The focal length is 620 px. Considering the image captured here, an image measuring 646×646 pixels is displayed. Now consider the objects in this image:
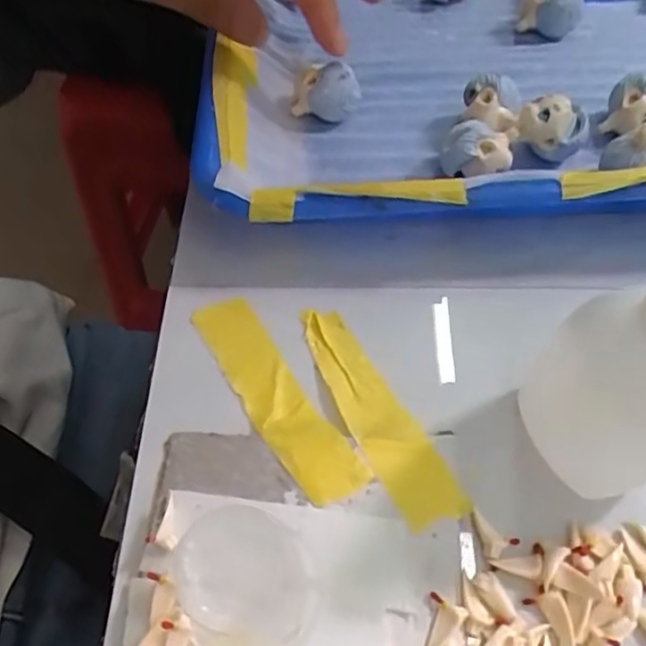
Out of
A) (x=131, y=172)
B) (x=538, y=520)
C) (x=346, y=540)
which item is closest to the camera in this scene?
(x=346, y=540)

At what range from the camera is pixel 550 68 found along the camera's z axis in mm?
276

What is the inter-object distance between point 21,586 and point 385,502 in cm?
20.8

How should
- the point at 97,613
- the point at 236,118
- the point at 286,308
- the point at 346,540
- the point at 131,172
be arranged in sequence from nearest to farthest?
the point at 346,540 → the point at 286,308 → the point at 236,118 → the point at 97,613 → the point at 131,172

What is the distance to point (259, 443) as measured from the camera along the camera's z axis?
19.6 centimetres

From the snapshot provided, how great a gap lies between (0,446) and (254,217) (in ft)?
0.57

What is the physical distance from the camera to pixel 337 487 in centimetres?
18.7

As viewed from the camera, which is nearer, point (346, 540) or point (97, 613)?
point (346, 540)

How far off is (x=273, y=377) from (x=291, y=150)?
0.349 feet

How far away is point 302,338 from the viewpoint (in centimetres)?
21.9

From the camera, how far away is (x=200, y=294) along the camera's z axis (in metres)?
0.23

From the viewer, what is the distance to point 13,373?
1.075ft

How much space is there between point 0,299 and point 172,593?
0.26 m

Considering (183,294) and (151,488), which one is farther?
(183,294)

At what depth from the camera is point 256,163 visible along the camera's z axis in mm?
255

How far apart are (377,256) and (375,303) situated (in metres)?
0.02

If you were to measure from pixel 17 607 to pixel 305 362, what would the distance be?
20.0cm

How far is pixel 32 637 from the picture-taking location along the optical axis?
29.8cm

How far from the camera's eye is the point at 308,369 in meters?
0.21

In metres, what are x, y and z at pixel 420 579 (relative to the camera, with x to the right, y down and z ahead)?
(0.027, 0.071, 0.173)

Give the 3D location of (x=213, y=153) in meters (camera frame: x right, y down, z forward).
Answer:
(-0.041, -0.064, 0.233)

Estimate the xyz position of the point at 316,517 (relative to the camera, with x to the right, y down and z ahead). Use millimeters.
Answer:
(-2, 57, 181)

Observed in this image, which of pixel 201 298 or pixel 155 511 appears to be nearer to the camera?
pixel 155 511
